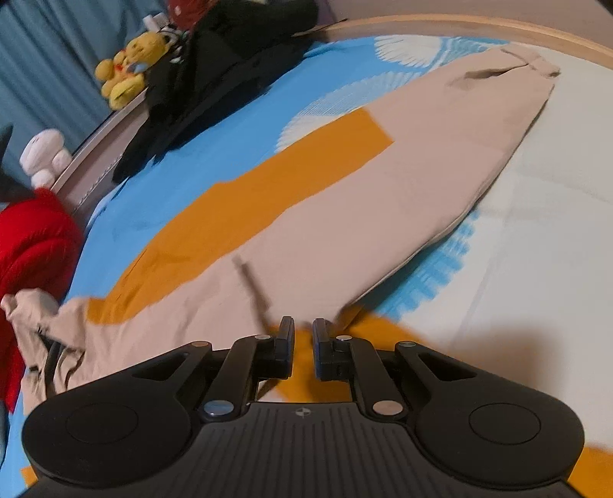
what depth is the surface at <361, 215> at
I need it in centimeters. It's roughly 21.8 cm from the lens.
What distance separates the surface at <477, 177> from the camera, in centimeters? 20.6 cm or so.
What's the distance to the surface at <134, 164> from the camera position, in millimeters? Looks like 644 mm.
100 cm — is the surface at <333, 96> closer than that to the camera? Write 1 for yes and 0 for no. 1
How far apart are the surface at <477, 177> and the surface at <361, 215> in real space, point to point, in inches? About 4.3 in.
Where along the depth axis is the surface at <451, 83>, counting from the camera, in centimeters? Approximately 29.2 cm.
